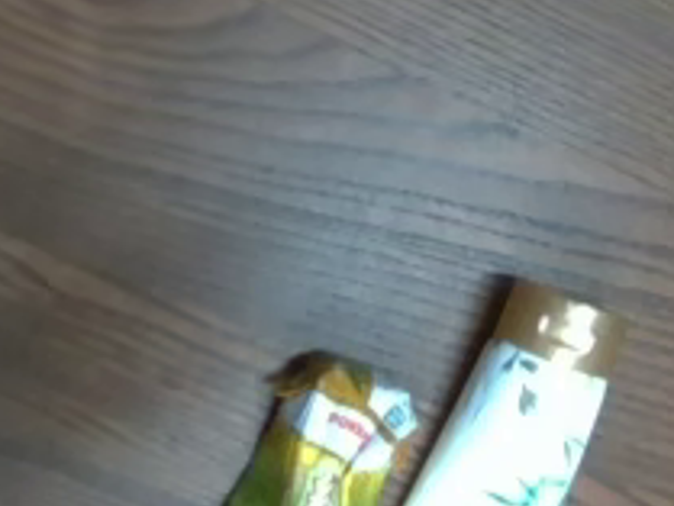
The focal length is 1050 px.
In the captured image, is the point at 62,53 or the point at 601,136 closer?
the point at 62,53

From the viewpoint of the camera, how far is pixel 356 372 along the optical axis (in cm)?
40.4

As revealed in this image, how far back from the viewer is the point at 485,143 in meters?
0.435

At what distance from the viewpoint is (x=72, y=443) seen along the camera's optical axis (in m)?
0.413

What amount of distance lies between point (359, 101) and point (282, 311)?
91mm

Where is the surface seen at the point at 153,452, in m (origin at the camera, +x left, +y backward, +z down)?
(0.073, -0.418, 0.079)

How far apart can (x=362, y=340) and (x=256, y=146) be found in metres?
0.090

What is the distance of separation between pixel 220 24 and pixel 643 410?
24.2 cm

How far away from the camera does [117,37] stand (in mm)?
411

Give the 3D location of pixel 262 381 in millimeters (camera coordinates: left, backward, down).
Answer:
(30, -424, 52)

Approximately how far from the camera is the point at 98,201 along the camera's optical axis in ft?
1.350

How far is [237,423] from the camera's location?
0.423 meters

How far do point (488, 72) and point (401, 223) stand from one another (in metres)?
0.073

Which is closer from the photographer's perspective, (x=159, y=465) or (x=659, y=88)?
(x=159, y=465)

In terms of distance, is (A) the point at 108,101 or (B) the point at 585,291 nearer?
(A) the point at 108,101

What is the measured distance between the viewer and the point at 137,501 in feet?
1.371

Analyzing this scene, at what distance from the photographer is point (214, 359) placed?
1.380ft

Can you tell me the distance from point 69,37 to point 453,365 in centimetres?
20.2

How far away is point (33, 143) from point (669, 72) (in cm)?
26.5

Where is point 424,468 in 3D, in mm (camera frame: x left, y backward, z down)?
(-36, -436, 90)

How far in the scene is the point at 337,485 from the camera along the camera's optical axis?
0.386m
